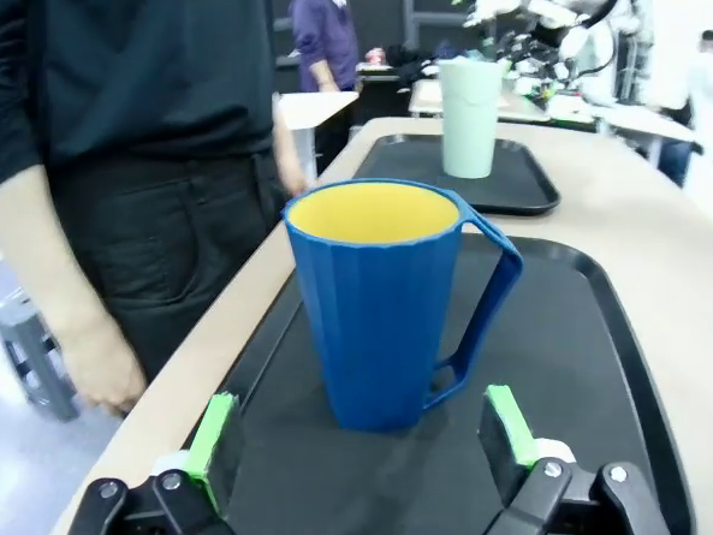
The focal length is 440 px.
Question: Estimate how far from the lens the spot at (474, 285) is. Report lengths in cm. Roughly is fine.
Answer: 34

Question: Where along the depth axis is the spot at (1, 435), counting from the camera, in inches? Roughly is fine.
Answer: 43

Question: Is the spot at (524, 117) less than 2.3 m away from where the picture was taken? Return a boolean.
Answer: True

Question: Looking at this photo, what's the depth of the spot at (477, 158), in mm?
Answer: 568

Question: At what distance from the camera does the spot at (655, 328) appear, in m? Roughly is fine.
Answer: 0.28

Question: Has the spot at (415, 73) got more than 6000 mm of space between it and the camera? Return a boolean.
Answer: False

